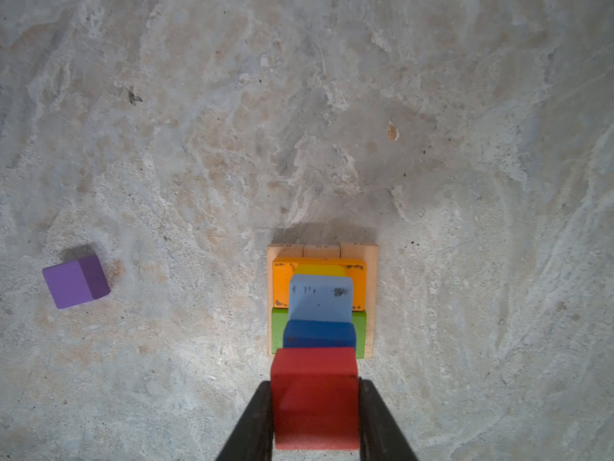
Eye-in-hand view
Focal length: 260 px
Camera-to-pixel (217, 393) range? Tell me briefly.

Around 20.4 centimetres.

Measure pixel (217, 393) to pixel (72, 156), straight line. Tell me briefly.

~19.7 centimetres

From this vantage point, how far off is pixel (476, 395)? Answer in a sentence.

I'd estimate 18.7 centimetres.

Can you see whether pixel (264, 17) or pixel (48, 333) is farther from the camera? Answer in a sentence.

Pixel (48, 333) sits farther back.

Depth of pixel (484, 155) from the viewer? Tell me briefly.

17.0 centimetres.

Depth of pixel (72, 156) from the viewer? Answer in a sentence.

Pixel (72, 156) sits about 19.3 centimetres away.

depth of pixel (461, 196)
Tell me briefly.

Roughly 17.4 centimetres from the viewpoint.

